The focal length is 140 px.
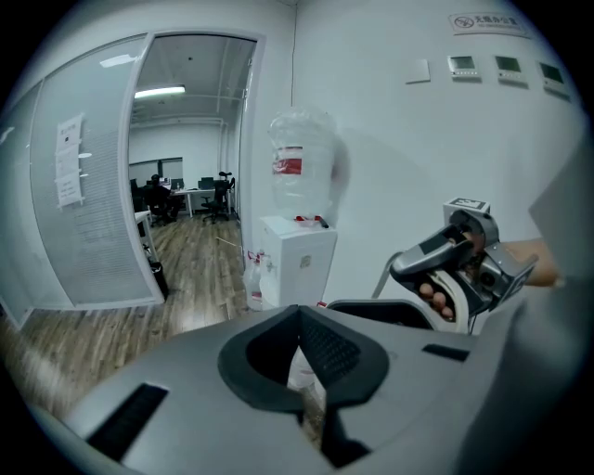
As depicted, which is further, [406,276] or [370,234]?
[370,234]

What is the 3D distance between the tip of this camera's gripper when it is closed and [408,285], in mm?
128

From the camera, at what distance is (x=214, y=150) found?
3.340m

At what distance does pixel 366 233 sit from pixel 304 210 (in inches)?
9.91

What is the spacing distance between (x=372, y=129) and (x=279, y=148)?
0.346m

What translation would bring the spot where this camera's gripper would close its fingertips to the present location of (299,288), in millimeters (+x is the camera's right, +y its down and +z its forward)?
(7, 193, 534)

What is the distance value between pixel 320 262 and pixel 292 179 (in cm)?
38.3

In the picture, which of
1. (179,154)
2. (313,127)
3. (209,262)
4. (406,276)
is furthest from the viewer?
(179,154)

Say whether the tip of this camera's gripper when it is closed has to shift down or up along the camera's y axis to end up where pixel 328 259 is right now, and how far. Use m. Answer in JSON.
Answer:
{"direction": "down", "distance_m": 0.053}

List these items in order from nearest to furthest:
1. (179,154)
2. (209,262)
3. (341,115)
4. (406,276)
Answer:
(406,276)
(341,115)
(209,262)
(179,154)

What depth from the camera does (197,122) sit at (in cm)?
274.1

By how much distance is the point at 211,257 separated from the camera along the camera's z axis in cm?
178.1

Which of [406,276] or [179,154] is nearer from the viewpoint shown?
[406,276]

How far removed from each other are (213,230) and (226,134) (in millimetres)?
2895

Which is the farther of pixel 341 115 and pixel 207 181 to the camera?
pixel 207 181

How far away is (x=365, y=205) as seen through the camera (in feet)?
1.598

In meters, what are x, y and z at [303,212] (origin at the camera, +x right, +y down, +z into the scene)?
(0.030, -0.096, 0.539)

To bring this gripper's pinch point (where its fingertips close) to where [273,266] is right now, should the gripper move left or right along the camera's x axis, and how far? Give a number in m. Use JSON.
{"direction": "left", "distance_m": 0.107}

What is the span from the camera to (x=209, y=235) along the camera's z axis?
8.090 feet

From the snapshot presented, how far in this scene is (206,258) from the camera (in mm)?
1748

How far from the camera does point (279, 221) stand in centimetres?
61.5

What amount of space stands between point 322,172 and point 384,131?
0.871ft

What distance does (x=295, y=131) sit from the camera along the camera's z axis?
0.409m

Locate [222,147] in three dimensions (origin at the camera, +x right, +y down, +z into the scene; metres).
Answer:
(-2.143, -2.600, 3.387)

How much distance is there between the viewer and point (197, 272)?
1.460 metres

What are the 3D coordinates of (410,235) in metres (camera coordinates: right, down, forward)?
(0.349, -0.007, 0.359)

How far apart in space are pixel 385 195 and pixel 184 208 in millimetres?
4735
